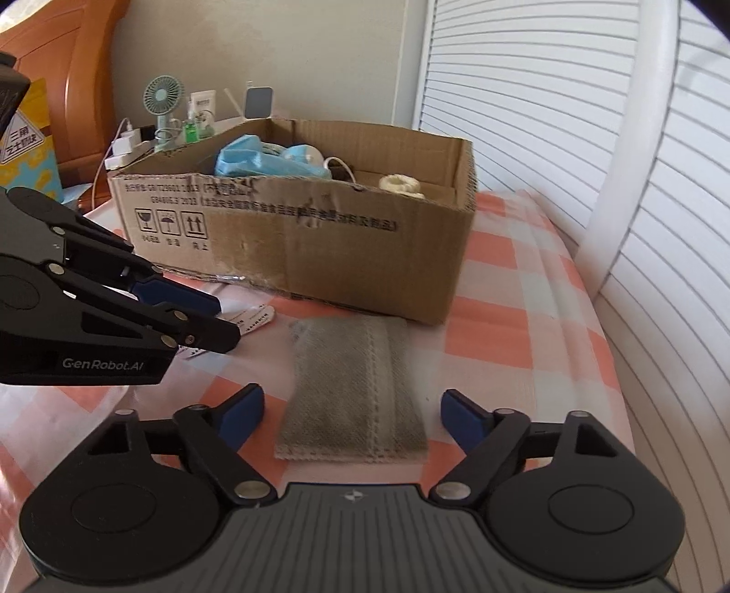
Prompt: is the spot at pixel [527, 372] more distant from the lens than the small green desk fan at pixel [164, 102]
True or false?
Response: False.

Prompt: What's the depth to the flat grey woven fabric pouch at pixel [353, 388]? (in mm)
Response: Around 152 mm.

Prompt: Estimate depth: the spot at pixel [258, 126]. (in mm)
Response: Around 362 mm.

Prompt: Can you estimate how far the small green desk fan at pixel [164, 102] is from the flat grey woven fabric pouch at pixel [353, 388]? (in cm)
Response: Around 84.1 cm.

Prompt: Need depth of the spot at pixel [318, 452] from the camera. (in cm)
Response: Around 13.6 cm.

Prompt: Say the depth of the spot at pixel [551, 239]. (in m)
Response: Around 0.320 m.

